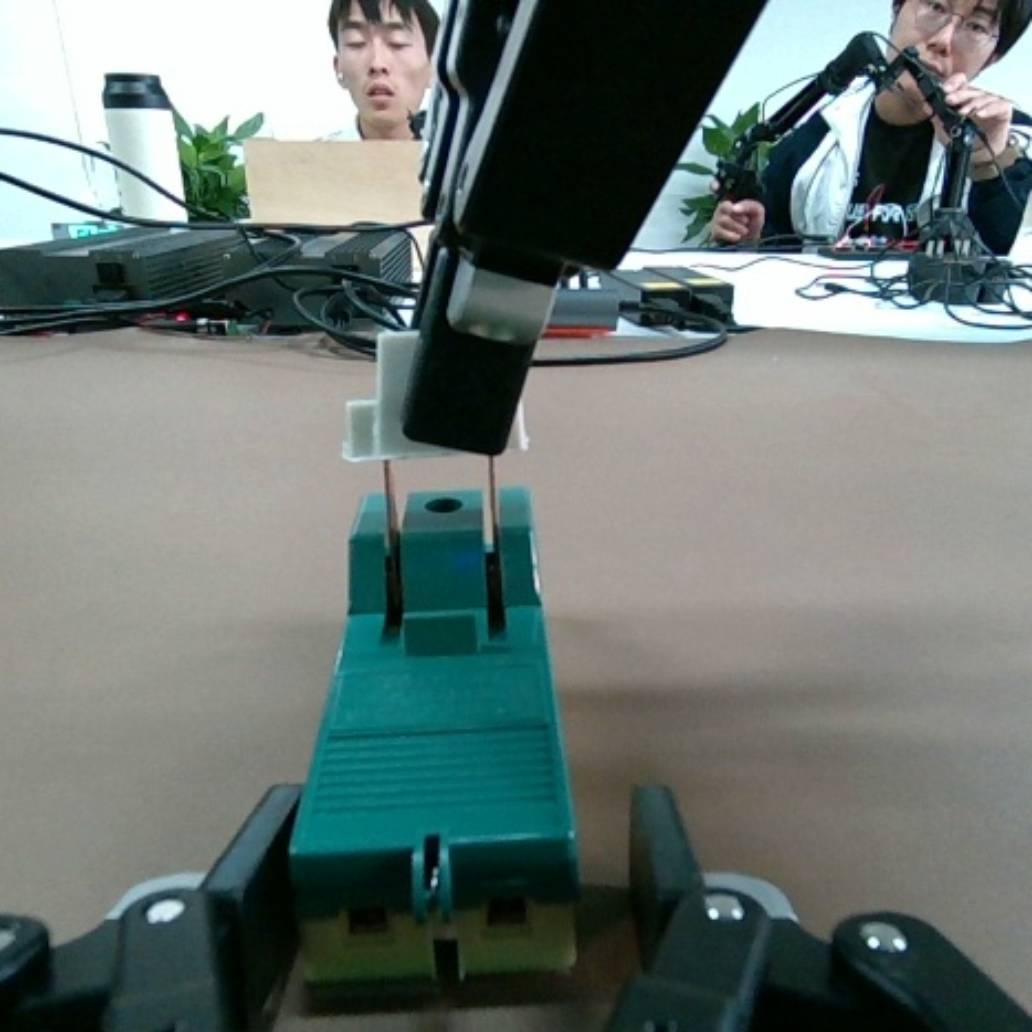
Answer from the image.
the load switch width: 42 mm
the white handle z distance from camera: 187 mm
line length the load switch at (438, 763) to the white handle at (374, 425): 79 mm
